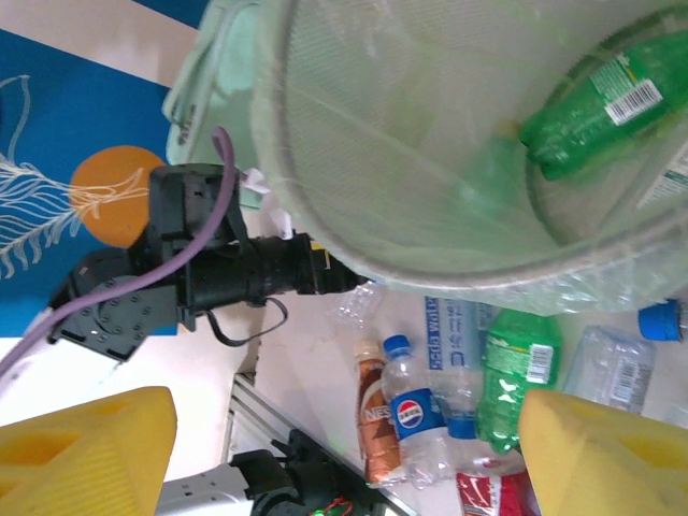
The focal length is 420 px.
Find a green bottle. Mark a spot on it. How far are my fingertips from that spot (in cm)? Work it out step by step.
Where the fingertips would meet: pixel (348, 409), depth ≈ 9.4 cm
Green bottle: pixel (639, 88), depth ≈ 30.0 cm
Ahead = object depth - fingertip depth = 30.0 - 9.4 = 20.6 cm
Right of the fingertips ≈ 21.2 cm
Down from the fingertips ≈ -15.5 cm
Total distance = sqrt(ahead^2 + right^2 + down^2) = sqrt(20.6^2 + 21.2^2 + (-15.5)^2) = 33.4 cm
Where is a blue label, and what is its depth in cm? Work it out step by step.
Position in the image: (416, 413)
Edge pixels: (395, 419), (438, 406)
Apparent size = sqrt((438 - 395)^2 + (419 - 406)^2) = 45 px
Actual size ≈ 4.6 cm
Depth = focal length * actual size / apparent size = 420 * 4.6 / 45 = 42.9 cm
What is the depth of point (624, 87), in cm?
30.6
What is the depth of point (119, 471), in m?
0.07
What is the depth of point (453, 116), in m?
0.33
